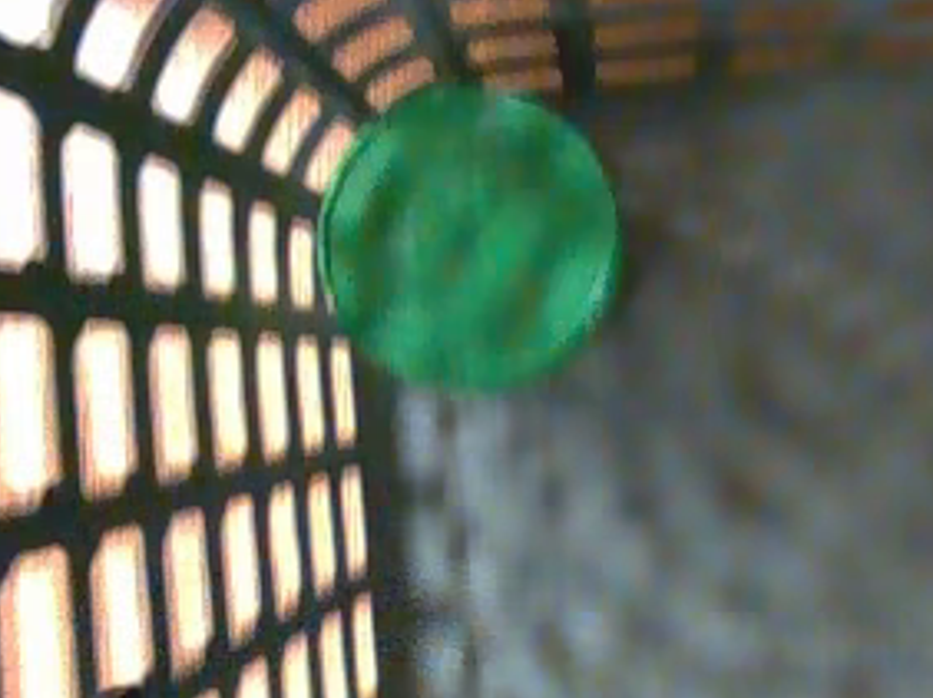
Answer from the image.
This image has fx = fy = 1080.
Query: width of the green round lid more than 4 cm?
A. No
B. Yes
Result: B
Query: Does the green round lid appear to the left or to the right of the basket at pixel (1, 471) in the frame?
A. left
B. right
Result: B
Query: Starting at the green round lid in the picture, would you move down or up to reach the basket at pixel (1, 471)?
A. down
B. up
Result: A
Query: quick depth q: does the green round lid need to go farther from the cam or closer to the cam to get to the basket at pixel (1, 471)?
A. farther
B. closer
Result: B
